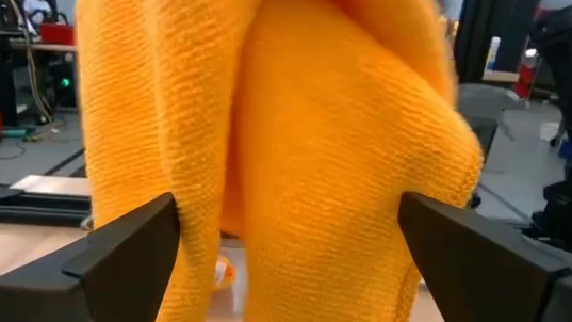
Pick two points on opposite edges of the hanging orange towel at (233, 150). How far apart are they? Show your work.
Real size ~ 12.3 cm
Edges: (85, 150), (480, 150)
Size in pixels = 480 - 85 = 395 px
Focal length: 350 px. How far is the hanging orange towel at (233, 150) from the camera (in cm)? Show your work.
Depth = focal length * real size / size in pixels = 350 * 12.3 / 395 = 10.9 cm
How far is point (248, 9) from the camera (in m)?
0.098
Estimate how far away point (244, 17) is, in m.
0.097
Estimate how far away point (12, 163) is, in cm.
284.6
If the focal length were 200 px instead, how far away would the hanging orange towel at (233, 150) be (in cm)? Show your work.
Depth = focal length * real size / size in pixels = 200 * 12.3 / 395 = 6.2 cm
